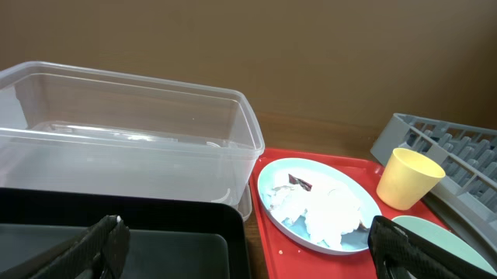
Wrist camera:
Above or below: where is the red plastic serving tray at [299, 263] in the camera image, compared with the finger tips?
Below

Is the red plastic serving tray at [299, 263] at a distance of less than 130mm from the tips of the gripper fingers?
No

